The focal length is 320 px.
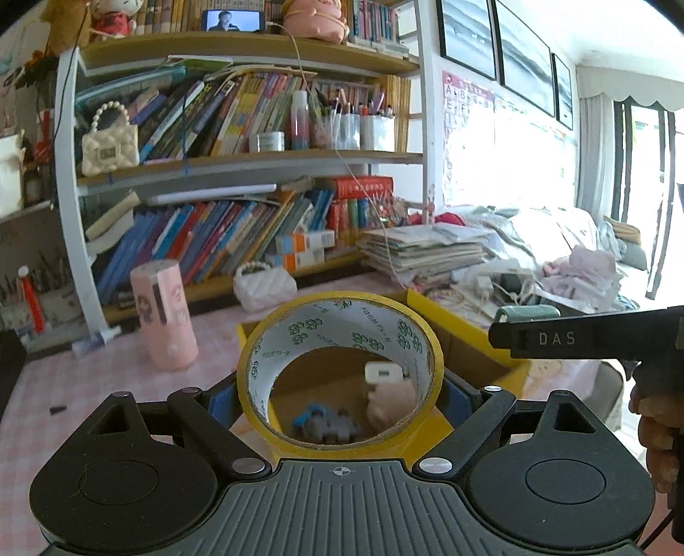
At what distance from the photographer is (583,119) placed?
7.809 feet

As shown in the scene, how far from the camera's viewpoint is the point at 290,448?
0.10 m

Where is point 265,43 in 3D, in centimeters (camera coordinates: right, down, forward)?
(-18.2, -58.4, 55.5)

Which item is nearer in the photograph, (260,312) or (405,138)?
(260,312)

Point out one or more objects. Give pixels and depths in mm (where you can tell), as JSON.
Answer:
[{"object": "blue-grey toy", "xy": [327, 424], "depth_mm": 303}, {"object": "yellow tape roll", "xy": [342, 314], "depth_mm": 156}, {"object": "white charger block", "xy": [384, 373], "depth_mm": 360}, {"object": "pink checked tablecloth", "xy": [39, 406]}, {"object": "yellow cardboard box", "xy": [453, 319], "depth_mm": 363}, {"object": "bookshelf", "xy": [240, 163]}]

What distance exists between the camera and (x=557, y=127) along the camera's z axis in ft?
6.72

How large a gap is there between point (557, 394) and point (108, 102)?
77.7 centimetres

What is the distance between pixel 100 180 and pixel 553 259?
6.940 ft

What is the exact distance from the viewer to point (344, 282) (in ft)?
2.66

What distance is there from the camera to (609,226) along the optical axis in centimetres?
249.7

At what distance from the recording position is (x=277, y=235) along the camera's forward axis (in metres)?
0.79

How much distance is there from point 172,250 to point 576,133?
368.5 centimetres

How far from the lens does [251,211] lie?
2.421 ft

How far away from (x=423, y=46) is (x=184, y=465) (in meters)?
1.10

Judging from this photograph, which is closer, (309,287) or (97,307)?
(97,307)

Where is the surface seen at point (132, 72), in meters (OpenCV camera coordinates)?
(-0.491, -0.518, 0.481)

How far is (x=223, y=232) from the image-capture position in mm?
714

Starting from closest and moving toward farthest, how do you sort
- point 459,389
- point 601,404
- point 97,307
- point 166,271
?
1. point 459,389
2. point 166,271
3. point 97,307
4. point 601,404
